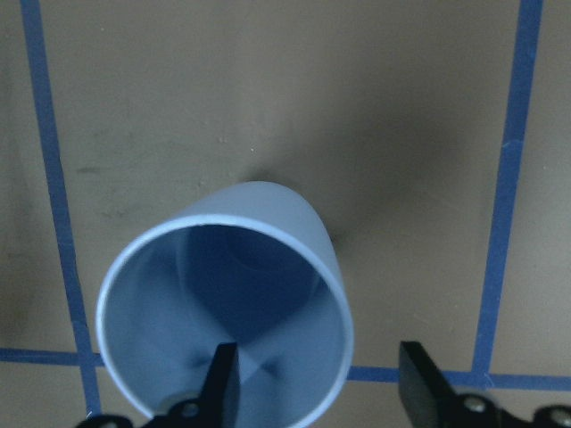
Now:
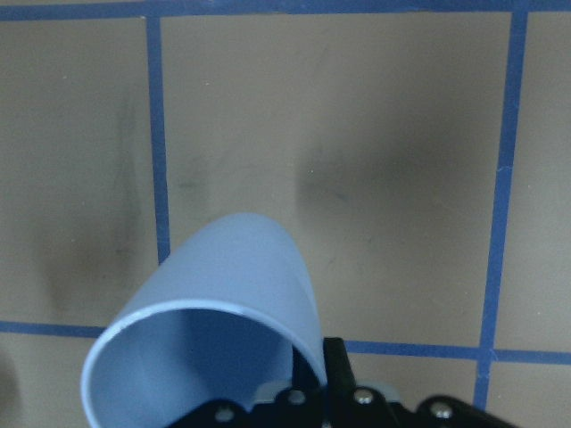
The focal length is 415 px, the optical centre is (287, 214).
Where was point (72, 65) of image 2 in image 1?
out of view
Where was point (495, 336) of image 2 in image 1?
[492, 358]
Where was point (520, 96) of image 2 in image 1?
[537, 42]
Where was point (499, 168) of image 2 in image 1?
[504, 144]
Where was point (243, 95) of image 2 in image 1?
[153, 45]
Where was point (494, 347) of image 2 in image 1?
[490, 371]
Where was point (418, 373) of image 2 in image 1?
[395, 401]
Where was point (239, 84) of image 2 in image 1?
[147, 28]
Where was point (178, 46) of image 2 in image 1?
out of view
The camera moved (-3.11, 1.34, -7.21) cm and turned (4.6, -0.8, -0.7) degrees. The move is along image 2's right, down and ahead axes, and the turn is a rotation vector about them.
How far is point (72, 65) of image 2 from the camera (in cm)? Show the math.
Same point in image 1: out of view, so can't triangulate
Depth by eye ≈ 28.7 cm
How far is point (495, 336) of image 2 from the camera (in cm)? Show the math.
Same point in image 1: (492, 358)
Lens distortion: small
Corrected for the turn = (492, 358) rotated by (-4.6, 0.8, 0.7) degrees = (504, 400)
Parallax in y = 400 - 336 = 64 px
Pixels from centre = 400 - 214 = 186 px
Depth = (focal length · move down - pixels from centre · move ahead) / parallax = (415 · 1.34 - 186 · (-7.21)) / 64 = (556.1 - (-1341.06)) / 64 = 1897.16 / 64 = 29.6 cm
